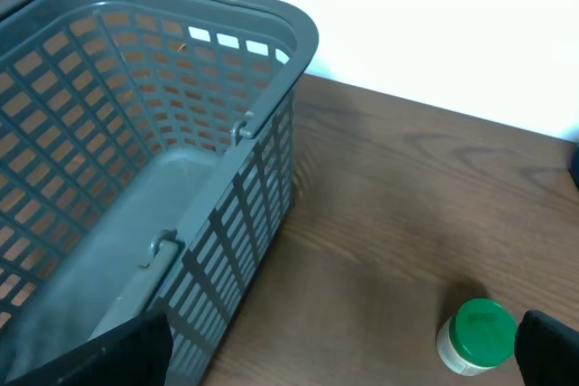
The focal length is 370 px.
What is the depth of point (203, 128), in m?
0.51
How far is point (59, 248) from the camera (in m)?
0.44
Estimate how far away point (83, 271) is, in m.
0.46
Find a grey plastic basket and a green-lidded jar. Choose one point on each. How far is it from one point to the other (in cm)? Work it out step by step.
Grey plastic basket: pixel (138, 87), depth ≈ 46.3 cm
Green-lidded jar: pixel (476, 335), depth ≈ 37.3 cm
Gap across the image ≈ 49.0 cm
Depth gap = 46.3 - 37.3 = 9.0 cm
Straight-line distance = sqrt(gap across the image^2 + depth gap^2) = sqrt(49.0^2 + 9.0^2) = 49.8 cm
